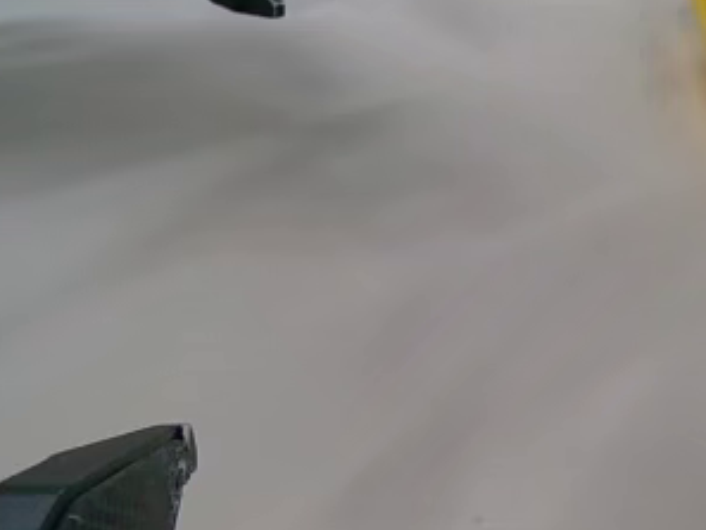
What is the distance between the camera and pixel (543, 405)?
Approximately 9.5 in.
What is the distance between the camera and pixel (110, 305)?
Approximately 11.0 in.
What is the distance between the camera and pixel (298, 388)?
Approximately 9.8 in.
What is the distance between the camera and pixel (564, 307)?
Approximately 10.8 in.
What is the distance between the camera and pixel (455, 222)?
Approximately 12.3 in.
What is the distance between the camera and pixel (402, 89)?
Approximately 15.4 in.
